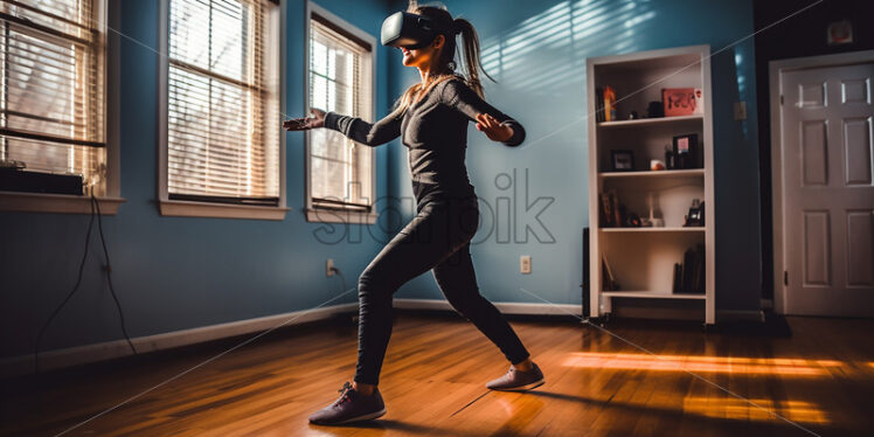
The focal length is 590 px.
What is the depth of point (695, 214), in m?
3.77
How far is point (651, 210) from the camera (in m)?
3.98
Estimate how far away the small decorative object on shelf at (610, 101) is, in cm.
392.8
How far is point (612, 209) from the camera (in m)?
3.91
